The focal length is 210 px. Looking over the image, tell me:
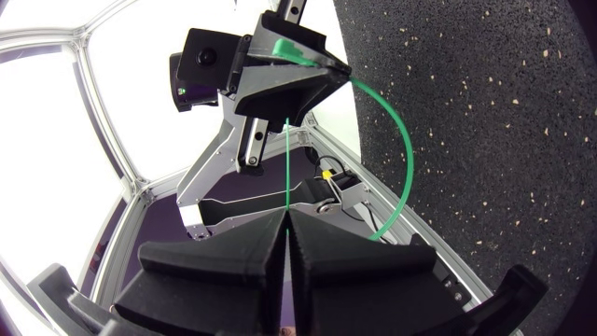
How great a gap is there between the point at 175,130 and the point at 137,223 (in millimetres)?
385

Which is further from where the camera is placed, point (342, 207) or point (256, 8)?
point (256, 8)

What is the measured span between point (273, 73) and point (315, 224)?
0.070 meters

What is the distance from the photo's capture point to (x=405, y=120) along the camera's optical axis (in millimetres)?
277

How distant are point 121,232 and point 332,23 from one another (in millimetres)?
832

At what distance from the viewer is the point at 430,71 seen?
0.631 ft

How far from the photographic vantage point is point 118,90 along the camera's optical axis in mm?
567

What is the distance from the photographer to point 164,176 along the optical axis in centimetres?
74.5

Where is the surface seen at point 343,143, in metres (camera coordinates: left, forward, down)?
(-0.152, 0.586, -0.040)

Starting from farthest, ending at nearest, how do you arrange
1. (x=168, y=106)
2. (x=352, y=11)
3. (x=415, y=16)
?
(x=168, y=106)
(x=352, y=11)
(x=415, y=16)

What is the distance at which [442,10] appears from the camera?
0.131 meters

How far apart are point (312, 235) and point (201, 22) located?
0.760 m

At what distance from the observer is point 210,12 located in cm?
55.8

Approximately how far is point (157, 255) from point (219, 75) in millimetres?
144

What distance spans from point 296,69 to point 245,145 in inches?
3.86

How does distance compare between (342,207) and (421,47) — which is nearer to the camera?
(421,47)

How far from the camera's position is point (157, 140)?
0.697 meters

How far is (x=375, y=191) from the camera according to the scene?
40.7 centimetres

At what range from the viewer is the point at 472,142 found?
16.6 centimetres

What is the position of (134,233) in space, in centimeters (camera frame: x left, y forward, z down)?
(54.9, 56.9, 27.1)

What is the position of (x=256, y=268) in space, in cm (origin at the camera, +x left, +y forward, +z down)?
(0.6, 3.8, 2.2)

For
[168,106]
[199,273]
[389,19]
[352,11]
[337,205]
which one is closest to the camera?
[199,273]

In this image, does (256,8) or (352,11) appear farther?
(256,8)
